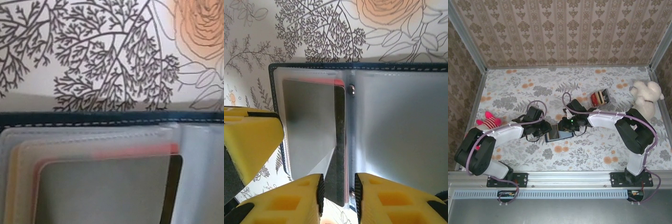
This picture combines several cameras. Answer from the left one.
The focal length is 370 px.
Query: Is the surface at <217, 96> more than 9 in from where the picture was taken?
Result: No.
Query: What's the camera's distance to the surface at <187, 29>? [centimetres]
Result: Roughly 13.2 cm.
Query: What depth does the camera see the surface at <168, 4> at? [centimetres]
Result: Roughly 12.4 cm.
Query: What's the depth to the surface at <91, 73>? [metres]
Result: Roughly 0.109 m.
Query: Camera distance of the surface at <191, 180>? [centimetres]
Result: Roughly 13.5 cm.
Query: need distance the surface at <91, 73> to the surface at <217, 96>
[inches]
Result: Roughly 2.4 in.
